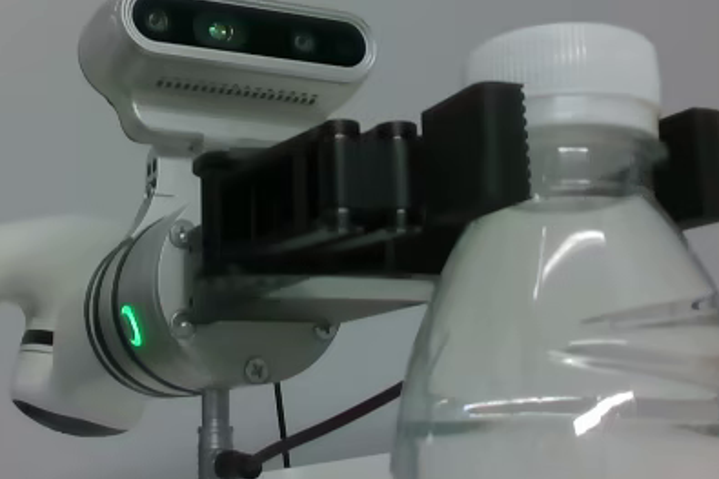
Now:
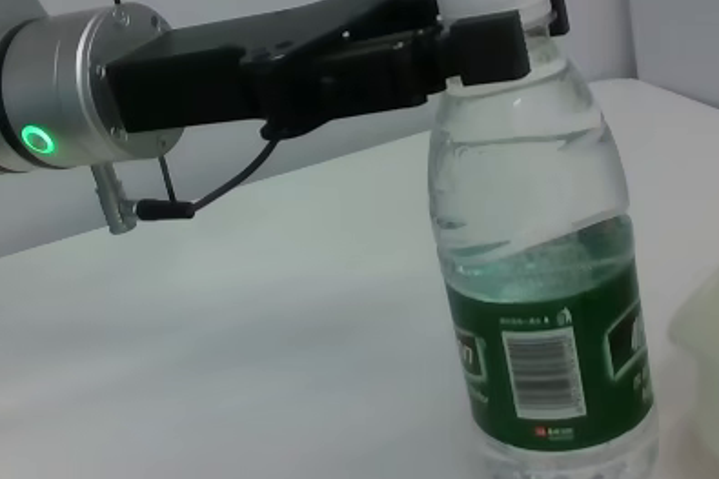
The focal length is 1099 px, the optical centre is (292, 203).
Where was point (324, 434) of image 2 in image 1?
out of view
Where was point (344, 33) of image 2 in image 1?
moved
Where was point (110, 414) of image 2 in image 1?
out of view
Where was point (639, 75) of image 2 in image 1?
out of view
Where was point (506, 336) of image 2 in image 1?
out of view
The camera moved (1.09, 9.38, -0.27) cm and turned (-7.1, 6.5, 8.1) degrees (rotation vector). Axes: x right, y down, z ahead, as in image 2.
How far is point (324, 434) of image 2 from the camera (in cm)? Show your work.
In image 1: out of view, so can't triangulate
Depth by eye ≈ 48.1 cm
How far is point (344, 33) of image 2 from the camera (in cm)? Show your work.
In image 1: it moved, so can't triangulate
Depth by eye ≈ 34.1 cm
